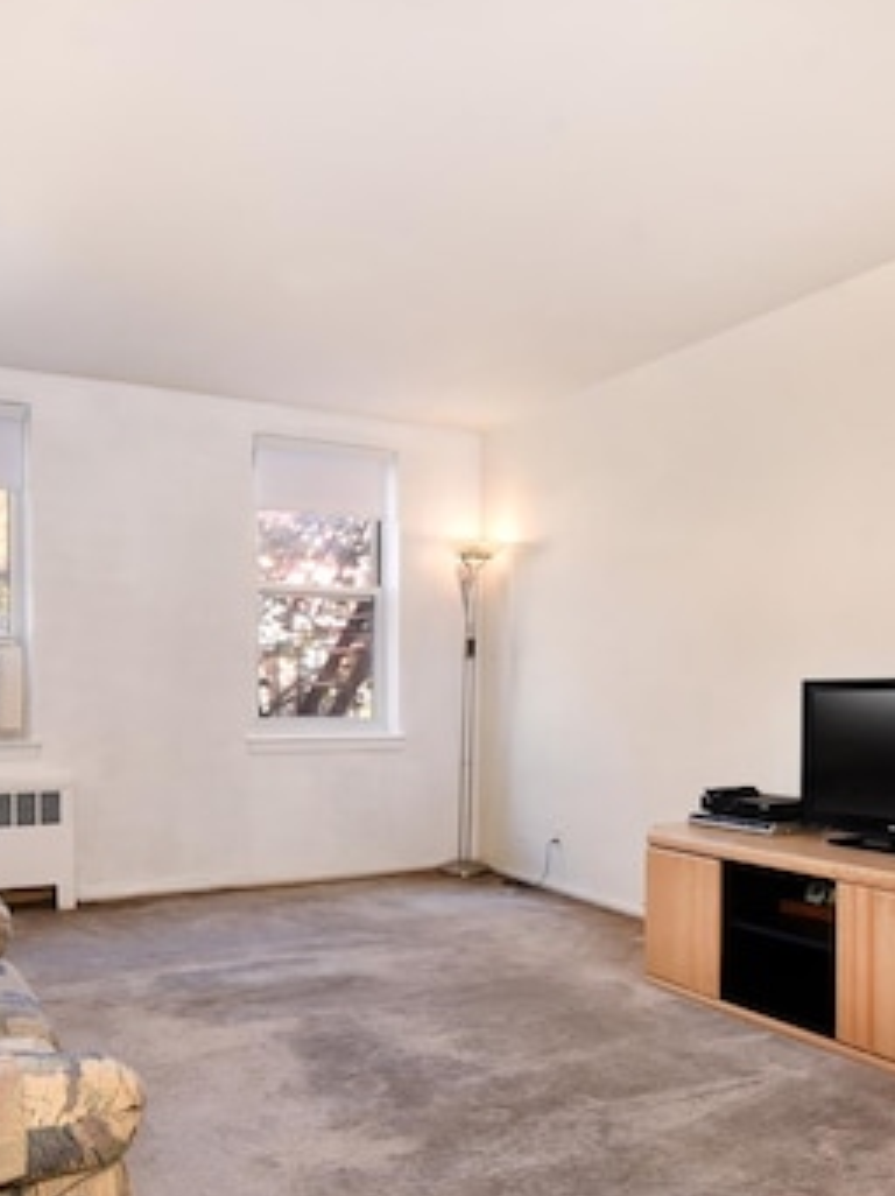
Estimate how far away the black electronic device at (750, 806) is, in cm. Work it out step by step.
Edge pixels: (700, 798), (801, 813)
Actual span ~ 35.7 cm
Span in pixels = sqrt((801 - 700)**2 + (813 - 798)**2) = 102 px
Focal length ~ 1110 px
Depth = focal length * actual span / span in pixels = 1110 * 35.7 / 102 = 388.5 cm
